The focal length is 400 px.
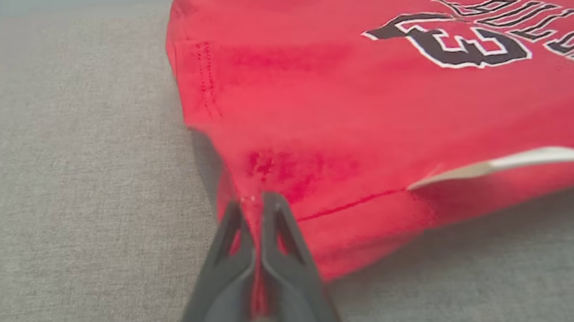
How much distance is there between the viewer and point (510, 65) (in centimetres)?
22.8

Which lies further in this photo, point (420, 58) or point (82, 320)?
point (420, 58)

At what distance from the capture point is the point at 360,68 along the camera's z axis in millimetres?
224

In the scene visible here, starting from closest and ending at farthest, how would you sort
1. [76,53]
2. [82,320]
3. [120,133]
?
1. [82,320]
2. [120,133]
3. [76,53]

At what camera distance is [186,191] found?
19.1 centimetres

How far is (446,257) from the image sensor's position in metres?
0.169

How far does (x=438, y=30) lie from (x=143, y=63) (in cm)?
19.7

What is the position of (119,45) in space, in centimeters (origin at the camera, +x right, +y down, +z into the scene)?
(-12.6, -8.7, 30.1)

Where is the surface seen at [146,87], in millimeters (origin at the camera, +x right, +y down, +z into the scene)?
(-89, -47, 254)

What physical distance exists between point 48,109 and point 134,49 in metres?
0.082

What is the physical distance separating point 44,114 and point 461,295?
0.242m

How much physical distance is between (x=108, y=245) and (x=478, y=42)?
0.236 m

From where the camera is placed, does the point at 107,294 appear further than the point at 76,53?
No

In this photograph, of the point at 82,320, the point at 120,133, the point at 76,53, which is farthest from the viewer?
the point at 76,53

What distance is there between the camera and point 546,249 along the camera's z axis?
0.172 m

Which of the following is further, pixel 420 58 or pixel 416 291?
pixel 420 58

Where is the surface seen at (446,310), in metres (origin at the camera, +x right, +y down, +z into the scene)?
(0.060, 0.057, 0.154)

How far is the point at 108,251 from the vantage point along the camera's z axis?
0.553 feet

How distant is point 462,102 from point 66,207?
7.63 inches

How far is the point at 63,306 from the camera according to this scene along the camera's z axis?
152 millimetres

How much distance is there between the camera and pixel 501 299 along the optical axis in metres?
0.157

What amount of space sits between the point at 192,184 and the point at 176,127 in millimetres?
46

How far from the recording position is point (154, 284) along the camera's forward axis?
0.159 meters
